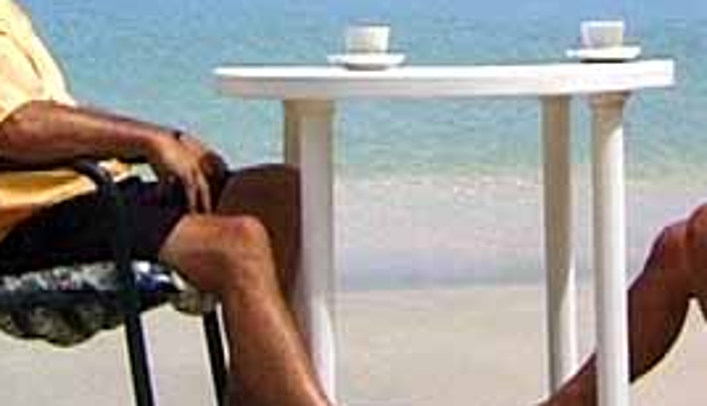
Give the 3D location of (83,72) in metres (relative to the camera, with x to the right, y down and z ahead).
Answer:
(-1.41, -0.68, 14.13)

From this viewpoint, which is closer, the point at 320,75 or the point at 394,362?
the point at 320,75

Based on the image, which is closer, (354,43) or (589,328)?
(354,43)

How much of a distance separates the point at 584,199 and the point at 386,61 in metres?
4.49

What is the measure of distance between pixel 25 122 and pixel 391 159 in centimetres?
566

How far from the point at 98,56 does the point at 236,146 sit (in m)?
4.51

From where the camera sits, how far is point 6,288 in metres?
4.34

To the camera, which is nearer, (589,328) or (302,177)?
(302,177)

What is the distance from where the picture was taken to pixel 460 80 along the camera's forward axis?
418cm

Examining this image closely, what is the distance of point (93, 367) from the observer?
19.1 ft

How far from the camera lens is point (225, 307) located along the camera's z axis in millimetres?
4312

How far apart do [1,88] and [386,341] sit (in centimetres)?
200

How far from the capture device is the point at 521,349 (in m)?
5.98

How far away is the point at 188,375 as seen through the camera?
5723 millimetres

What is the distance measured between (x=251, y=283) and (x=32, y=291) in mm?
353

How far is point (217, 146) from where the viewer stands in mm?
10592

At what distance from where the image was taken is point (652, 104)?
11.5 meters

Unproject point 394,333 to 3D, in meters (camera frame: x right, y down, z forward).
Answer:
(0.09, 0.30, 6.22)

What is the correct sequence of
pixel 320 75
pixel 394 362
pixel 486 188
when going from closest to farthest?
pixel 320 75
pixel 394 362
pixel 486 188

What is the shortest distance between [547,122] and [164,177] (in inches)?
31.5

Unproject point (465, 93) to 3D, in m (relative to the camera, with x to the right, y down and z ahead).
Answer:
(0.17, -0.17, 4.17)

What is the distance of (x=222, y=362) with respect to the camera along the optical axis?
4866 millimetres

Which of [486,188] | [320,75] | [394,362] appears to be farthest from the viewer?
[486,188]
